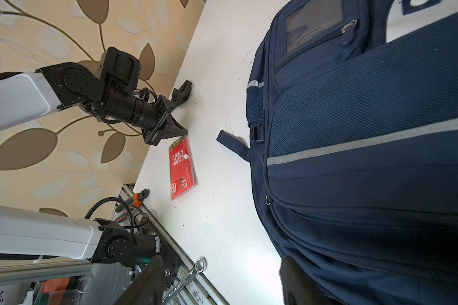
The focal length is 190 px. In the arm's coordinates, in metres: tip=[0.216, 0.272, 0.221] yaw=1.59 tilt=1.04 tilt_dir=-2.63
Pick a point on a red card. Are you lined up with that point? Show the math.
Red card: pixel (181, 177)
Where the gripper would land, going straight down: (301, 254)
Error right in the image: about -0.289 m
Error up in the image: about 0.156 m
Image right, in the arm's axes = (cos(yaw), sin(yaw)) = (cos(1.59), sin(1.59)) = (-0.019, 1.000)
Image up, in the arm's axes = (-sin(yaw), cos(yaw)) = (-1.000, -0.019)
Move = error right * image right + error up * image up = -0.289 * (-0.019, 1.000) + 0.156 * (-1.000, -0.019) = (-0.151, -0.292) m
Target = tip + move = (0.216, 0.272) + (-0.151, -0.292) = (0.065, -0.020) m
Length of the move = sqrt((-0.151)^2 + (-0.292)^2) = 0.329 m
Lined up (within 0.02 m)? 0.329 >= 0.02, so no
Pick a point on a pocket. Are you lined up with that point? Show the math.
Pocket: pixel (321, 32)
Where the gripper would land, going straight down: (301, 254)
Error right in the image: about 0.070 m
Error up in the image: about 0.256 m
Image right, in the arm's axes = (cos(yaw), sin(yaw)) = (cos(1.59), sin(1.59)) = (-0.019, 1.000)
Image up, in the arm's axes = (-sin(yaw), cos(yaw)) = (-1.000, -0.019)
Move = error right * image right + error up * image up = 0.070 * (-0.019, 1.000) + 0.256 * (-1.000, -0.019) = (-0.257, 0.065) m
Target = tip + move = (0.216, 0.272) + (-0.257, 0.065) = (-0.041, 0.337) m
Length of the move = sqrt((-0.257)^2 + 0.065^2) = 0.265 m
Lined up (within 0.02 m)? 0.265 >= 0.02, so no
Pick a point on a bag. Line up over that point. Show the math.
Bag: pixel (363, 110)
Where the gripper would land, going straight down: (301, 254)
Error right in the image: about 0.082 m
Error up in the image: about 0.113 m
Image right, in the arm's axes = (cos(yaw), sin(yaw)) = (cos(1.59), sin(1.59)) = (-0.019, 1.000)
Image up, in the arm's axes = (-sin(yaw), cos(yaw)) = (-1.000, -0.019)
Move = error right * image right + error up * image up = 0.082 * (-0.019, 1.000) + 0.113 * (-1.000, -0.019) = (-0.115, 0.080) m
Target = tip + move = (0.216, 0.272) + (-0.115, 0.080) = (0.101, 0.352) m
Length of the move = sqrt((-0.115)^2 + 0.080^2) = 0.140 m
Lined up before the move (within 0.02 m)? 0.140 >= 0.02, so no
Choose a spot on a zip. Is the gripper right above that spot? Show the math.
Zip: pixel (352, 23)
Where the gripper would land, going straight down: (301, 254)
Error right in the image: about 0.100 m
Error up in the image: about 0.233 m
Image right, in the arm's axes = (cos(yaw), sin(yaw)) = (cos(1.59), sin(1.59)) = (-0.019, 1.000)
Image up, in the arm's axes = (-sin(yaw), cos(yaw)) = (-1.000, -0.019)
Move = error right * image right + error up * image up = 0.100 * (-0.019, 1.000) + 0.233 * (-1.000, -0.019) = (-0.235, 0.096) m
Target = tip + move = (0.216, 0.272) + (-0.235, 0.096) = (-0.019, 0.368) m
Length of the move = sqrt((-0.235)^2 + 0.096^2) = 0.254 m
Lined up (within 0.02 m)? 0.254 >= 0.02, so no
